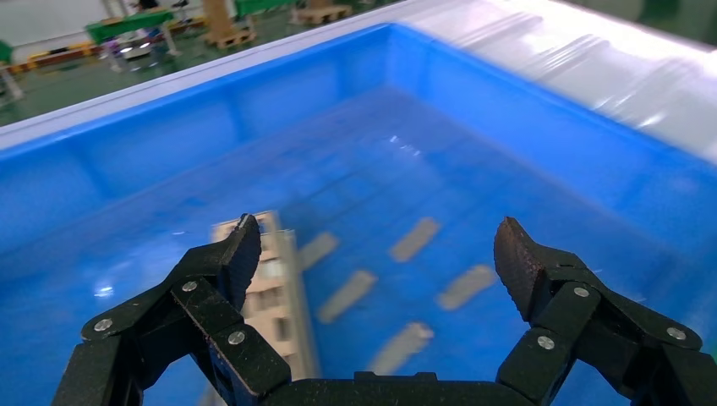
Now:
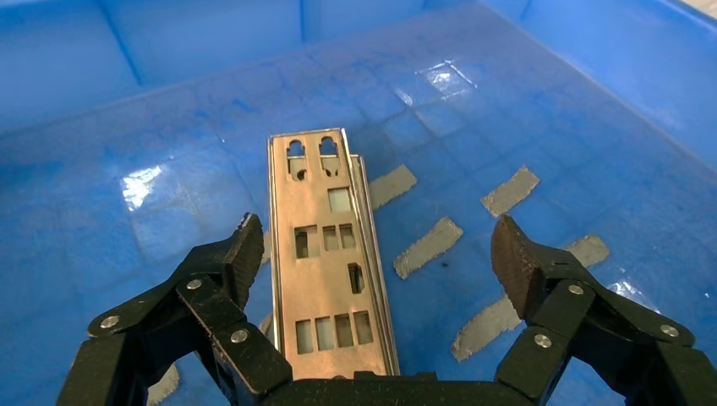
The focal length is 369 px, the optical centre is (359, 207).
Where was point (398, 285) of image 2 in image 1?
[323, 329]
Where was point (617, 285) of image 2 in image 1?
hidden
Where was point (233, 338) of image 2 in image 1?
on the gripper
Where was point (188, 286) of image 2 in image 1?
on the gripper
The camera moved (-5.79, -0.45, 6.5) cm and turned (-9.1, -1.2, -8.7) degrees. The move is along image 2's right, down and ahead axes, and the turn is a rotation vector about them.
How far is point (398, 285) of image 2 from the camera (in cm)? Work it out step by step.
In image 1: (323, 329)
Lens distortion: small
Corrected for the turn = (323, 329) rotated by (9.1, 1.2, 8.7) degrees = (319, 261)
Shift in x = 319 - 398 = -79 px
Pixels from centre = 319 - 359 = -40 px
Depth = (focal length * move right - pixels from centre * move ahead) / shift = (369 * (-5.79) - (-40) * 6.5) / (-79) = (-2136.51 - (-260)) / (-79) = -1876.51 / (-79) = 23.8 cm
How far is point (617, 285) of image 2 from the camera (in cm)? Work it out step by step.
In image 1: hidden, so can't triangulate
Depth by eye: about 24.7 cm
